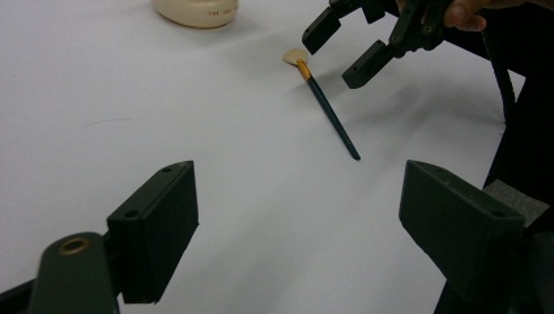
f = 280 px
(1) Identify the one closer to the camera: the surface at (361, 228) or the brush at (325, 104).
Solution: the surface at (361, 228)
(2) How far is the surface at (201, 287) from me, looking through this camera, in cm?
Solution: about 14.7 centimeters
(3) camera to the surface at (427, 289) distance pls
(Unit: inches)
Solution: about 6.9 inches
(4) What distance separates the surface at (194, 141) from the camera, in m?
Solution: about 0.212 meters
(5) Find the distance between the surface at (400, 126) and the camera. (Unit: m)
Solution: about 0.287 meters
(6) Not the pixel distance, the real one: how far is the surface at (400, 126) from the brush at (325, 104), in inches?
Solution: about 3.2 inches
